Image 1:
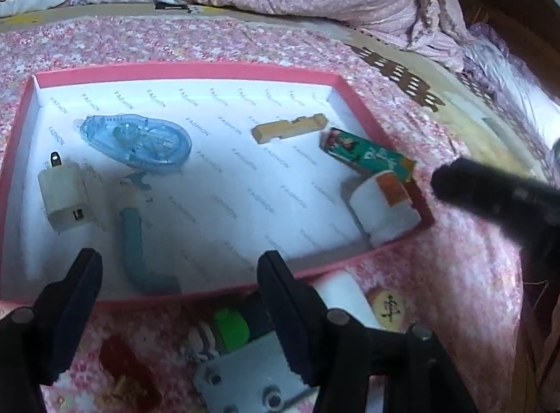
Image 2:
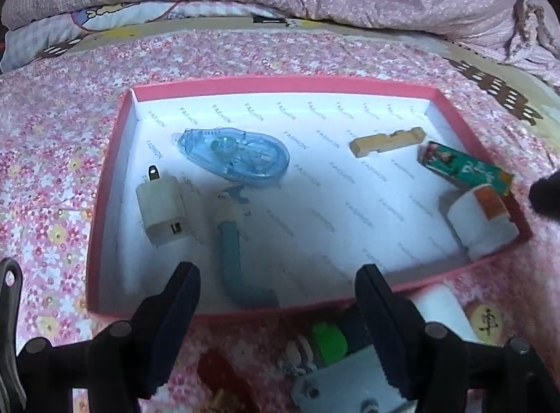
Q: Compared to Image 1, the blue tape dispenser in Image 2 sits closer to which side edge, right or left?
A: Right.
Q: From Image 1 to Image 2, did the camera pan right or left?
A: Left.
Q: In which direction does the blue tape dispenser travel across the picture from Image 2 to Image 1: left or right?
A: Left.
